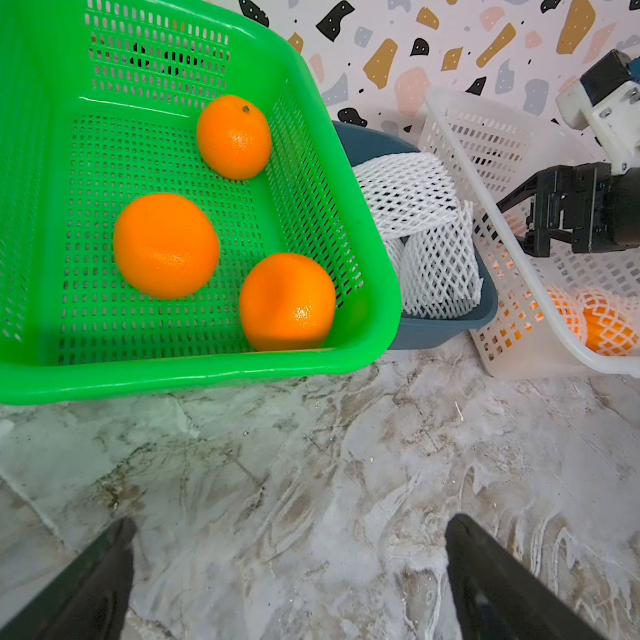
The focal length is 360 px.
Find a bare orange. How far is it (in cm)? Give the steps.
Location: (164, 234)
Opposite edges: (113, 246), (219, 246)
Size in pixels = 219 - 113 = 106 px
True size ~ 7.1 cm
Depth = focal length * true size / size in pixels = 360 * 7.1 / 106 = 24.1 cm
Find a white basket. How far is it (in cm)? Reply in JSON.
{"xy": [492, 143], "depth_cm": 47.6}
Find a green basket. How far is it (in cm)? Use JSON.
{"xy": [76, 87], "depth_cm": 34.3}
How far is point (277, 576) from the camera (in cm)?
22.4
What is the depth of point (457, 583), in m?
0.087
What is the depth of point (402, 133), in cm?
55.5
